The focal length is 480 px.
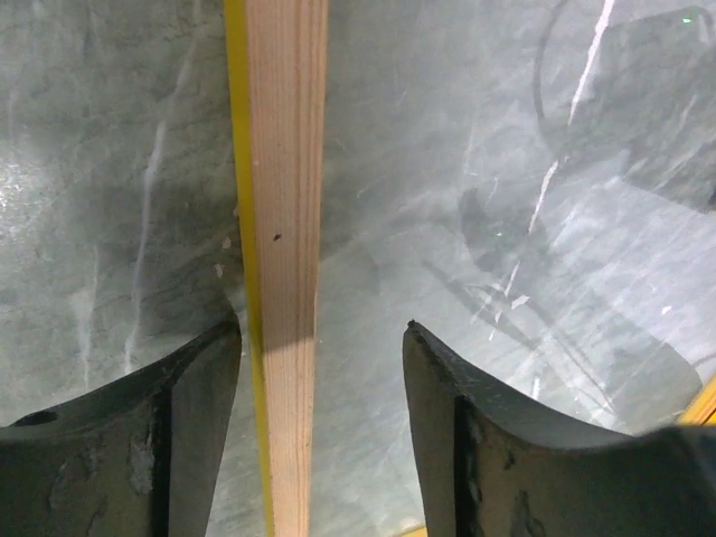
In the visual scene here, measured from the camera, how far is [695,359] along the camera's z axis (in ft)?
1.048

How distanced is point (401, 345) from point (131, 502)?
12.5 cm

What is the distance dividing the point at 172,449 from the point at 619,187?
0.571 feet

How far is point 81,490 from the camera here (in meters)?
0.060

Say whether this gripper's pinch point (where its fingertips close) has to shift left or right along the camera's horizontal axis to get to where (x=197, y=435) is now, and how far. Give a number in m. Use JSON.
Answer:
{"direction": "left", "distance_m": 0.025}

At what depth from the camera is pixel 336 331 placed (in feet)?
0.554

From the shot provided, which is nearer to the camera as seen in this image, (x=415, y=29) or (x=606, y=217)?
(x=415, y=29)

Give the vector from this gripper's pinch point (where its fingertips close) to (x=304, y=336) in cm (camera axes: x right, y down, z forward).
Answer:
(-0.5, 0.4, 0.8)

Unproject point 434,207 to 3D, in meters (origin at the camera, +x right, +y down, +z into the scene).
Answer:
(0.024, -0.019, 0.153)

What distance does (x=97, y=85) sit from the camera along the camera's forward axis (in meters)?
0.097

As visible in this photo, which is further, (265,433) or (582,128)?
(265,433)

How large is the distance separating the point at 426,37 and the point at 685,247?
0.591ft

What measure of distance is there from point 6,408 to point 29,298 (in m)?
0.041

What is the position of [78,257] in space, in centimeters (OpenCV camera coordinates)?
(-6.9, -0.3, 11.6)

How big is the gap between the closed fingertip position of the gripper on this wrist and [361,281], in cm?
2.2

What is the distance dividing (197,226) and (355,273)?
54mm

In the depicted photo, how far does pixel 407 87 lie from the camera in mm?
125

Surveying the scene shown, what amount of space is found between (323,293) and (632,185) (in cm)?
12.5

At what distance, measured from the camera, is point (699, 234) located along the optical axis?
227mm

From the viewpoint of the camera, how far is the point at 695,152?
18.8cm

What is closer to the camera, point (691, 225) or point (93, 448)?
point (93, 448)

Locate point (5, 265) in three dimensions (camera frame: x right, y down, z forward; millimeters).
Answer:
(-84, -1, 110)

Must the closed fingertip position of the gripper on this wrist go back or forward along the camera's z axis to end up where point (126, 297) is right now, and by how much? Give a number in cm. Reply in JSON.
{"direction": "back", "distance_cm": 2.1}

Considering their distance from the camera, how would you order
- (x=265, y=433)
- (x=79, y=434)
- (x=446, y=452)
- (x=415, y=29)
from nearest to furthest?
(x=79, y=434) < (x=446, y=452) < (x=415, y=29) < (x=265, y=433)

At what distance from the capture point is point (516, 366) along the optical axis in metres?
0.233

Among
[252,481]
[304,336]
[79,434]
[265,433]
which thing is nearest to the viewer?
[79,434]

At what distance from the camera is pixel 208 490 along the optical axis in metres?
0.120
